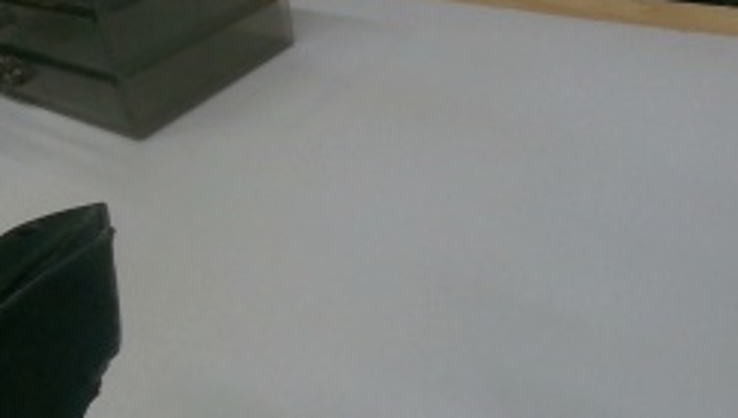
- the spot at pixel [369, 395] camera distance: 20.5 centimeters
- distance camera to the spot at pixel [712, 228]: 25.0 centimeters
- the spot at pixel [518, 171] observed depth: 29.0 centimeters
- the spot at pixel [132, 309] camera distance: 24.4 centimeters
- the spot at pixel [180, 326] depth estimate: 23.5 centimeters
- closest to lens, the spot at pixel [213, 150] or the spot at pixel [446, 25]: the spot at pixel [213, 150]
